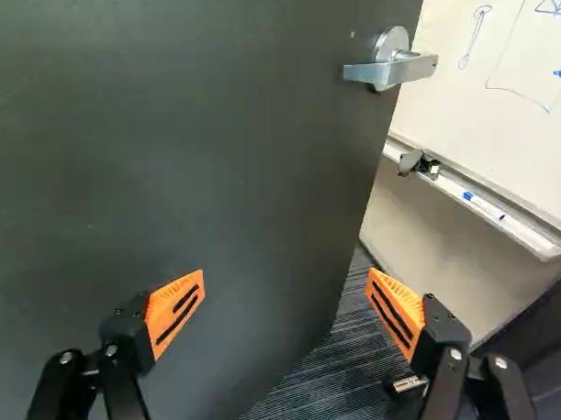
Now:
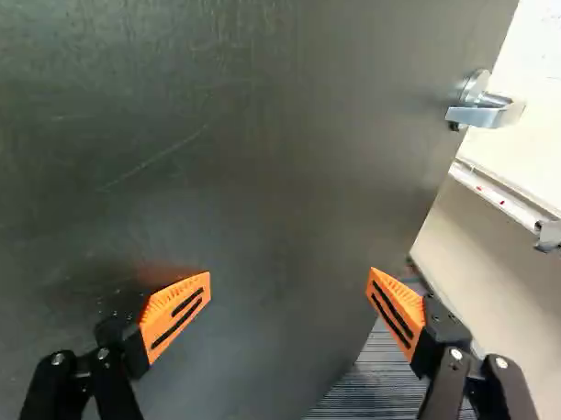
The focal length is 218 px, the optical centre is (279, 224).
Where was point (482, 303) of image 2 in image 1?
[388, 233]
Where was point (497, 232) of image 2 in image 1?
[391, 174]
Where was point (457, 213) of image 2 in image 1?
hidden
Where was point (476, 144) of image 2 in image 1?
hidden
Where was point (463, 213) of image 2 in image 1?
hidden
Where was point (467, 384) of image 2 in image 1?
on the gripper
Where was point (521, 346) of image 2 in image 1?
[415, 257]
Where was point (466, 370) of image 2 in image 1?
on the gripper
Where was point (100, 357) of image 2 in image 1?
on the gripper
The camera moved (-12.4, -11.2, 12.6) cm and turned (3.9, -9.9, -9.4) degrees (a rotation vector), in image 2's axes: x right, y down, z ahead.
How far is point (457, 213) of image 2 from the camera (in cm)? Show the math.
Same point in image 1: hidden, so can't triangulate
Depth ≈ 115.7 cm
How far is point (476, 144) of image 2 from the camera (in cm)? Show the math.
Same point in image 1: hidden, so can't triangulate
Depth ≈ 88.8 cm
